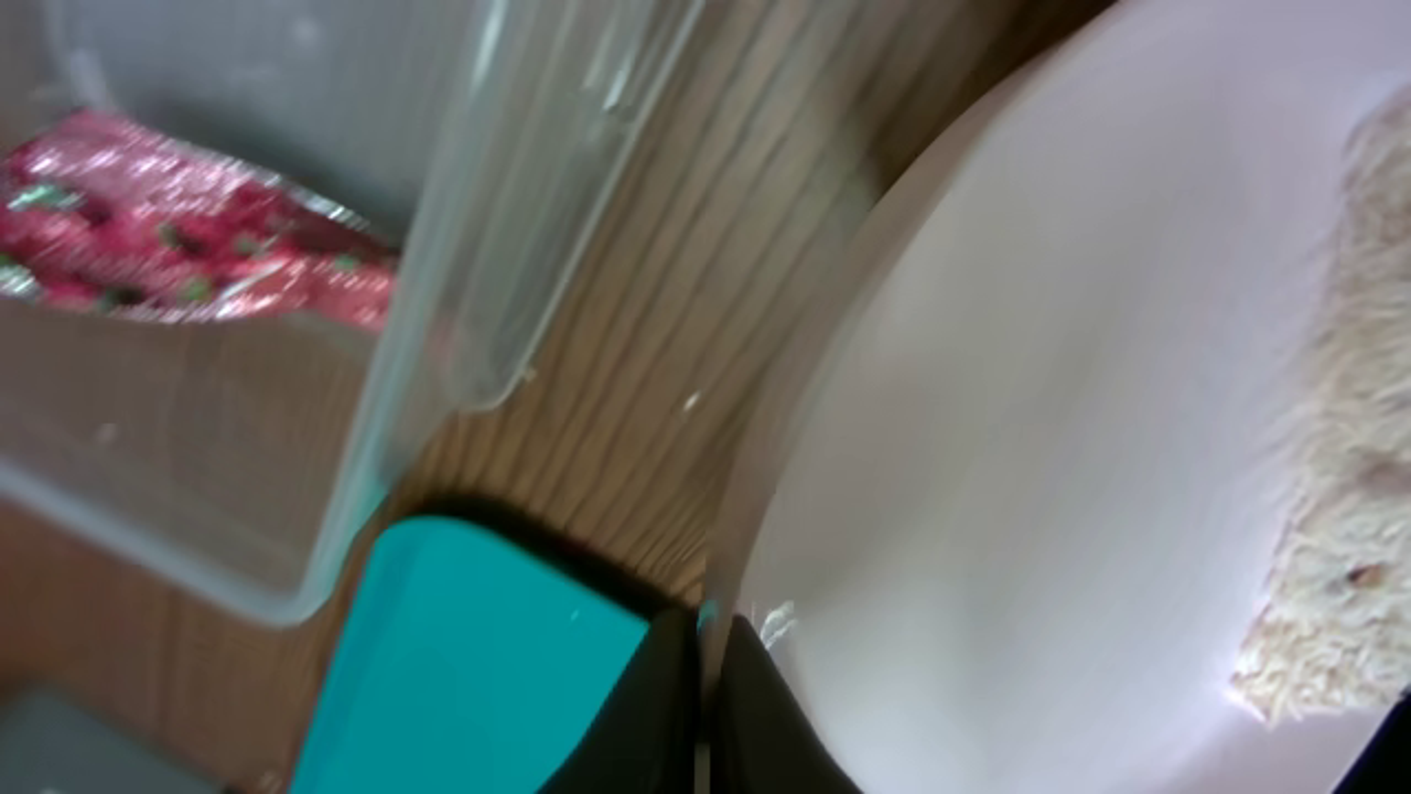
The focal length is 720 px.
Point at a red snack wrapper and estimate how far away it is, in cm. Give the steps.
Location: (159, 232)
Endpoints: (183, 320), (208, 152)
Apparent span = √((208 − 183)² + (320 − 152)²) = 170 px
True span ≈ 4.9 cm
Distance = focal length × true span ÷ apparent span = 720 × 4.9 ÷ 170 = 20.8 cm
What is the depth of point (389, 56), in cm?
19.9
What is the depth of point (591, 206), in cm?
20.9
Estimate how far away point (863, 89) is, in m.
0.174
